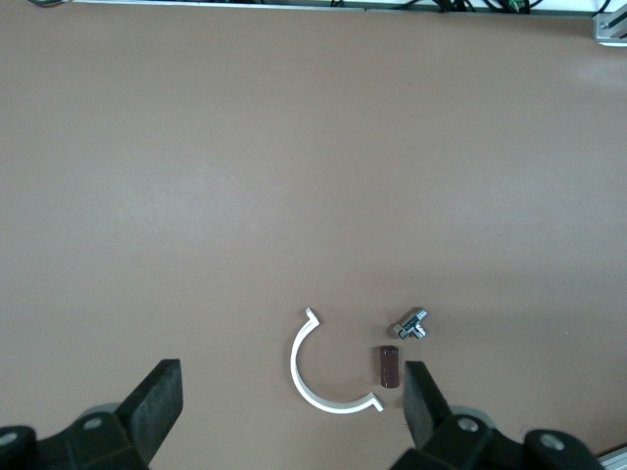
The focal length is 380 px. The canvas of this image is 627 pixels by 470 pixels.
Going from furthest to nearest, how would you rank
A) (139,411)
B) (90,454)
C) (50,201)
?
(50,201)
(139,411)
(90,454)

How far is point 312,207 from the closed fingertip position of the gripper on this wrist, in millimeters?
467

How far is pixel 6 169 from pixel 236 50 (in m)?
0.42

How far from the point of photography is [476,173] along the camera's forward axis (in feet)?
2.04

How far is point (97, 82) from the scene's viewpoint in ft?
2.00

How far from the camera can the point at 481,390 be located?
626mm

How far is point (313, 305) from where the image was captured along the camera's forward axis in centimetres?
61.9

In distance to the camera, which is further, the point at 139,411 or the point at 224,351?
the point at 224,351

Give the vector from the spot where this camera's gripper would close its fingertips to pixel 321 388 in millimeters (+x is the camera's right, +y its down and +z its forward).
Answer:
(19, 182, 457)

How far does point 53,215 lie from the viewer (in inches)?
24.08

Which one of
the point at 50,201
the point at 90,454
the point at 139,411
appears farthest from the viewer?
the point at 50,201

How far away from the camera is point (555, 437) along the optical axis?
96 millimetres

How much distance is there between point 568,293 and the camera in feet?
2.05

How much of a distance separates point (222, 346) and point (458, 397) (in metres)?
0.40

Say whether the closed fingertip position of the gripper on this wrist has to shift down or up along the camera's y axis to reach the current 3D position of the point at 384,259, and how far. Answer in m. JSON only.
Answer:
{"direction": "up", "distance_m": 0.028}

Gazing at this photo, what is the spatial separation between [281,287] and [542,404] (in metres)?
0.48

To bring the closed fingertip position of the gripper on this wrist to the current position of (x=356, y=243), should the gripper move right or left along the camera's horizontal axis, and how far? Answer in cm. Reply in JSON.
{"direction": "right", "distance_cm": 7.5}

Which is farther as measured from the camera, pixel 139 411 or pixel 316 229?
pixel 316 229

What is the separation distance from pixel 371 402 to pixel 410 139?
0.43 meters

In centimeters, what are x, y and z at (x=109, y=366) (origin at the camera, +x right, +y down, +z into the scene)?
(-33.9, 20.9, 61.6)

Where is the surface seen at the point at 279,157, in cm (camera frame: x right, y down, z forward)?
(-6.0, -13.3, 61.6)

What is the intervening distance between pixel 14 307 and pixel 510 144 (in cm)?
85.5

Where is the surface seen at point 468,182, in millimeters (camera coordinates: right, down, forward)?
(250, -93, 621)

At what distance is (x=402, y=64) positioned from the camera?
2.025ft

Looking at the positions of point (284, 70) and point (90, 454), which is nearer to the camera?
point (90, 454)

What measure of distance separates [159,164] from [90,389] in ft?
1.26

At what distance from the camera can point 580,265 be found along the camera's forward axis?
0.63m
